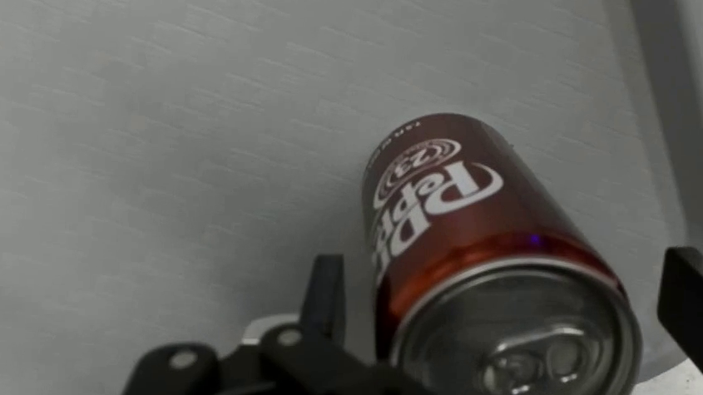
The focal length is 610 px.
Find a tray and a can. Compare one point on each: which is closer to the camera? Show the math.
Tray: pixel (138, 76), depth ≈ 19.8 cm
Can: pixel (504, 320), depth ≈ 12.9 cm
Comparison: 12.9 < 19.8
Closer: can
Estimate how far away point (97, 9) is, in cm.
18.9
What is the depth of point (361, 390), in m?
0.092
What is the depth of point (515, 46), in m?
0.202
